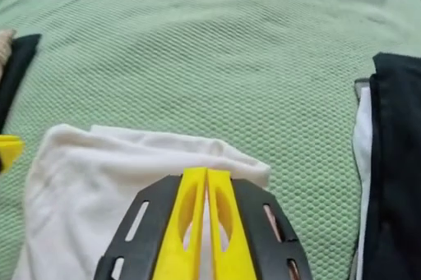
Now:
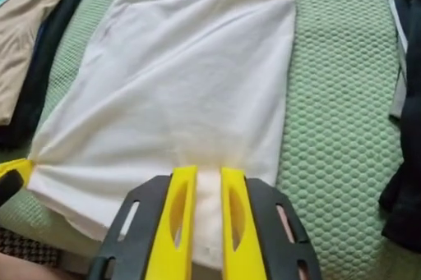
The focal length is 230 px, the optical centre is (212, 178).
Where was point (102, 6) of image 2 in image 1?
[43, 114]
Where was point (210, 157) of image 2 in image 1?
out of view
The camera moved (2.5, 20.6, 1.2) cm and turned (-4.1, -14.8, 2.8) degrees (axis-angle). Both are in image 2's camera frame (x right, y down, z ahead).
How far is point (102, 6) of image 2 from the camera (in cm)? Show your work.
In image 1: (43, 114)
Lens distortion: too large to triangulate
Estimated depth ≈ 33.7 cm
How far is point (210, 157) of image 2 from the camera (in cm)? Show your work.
In image 1: out of view, so can't triangulate
Estimated depth ≈ 20.1 cm
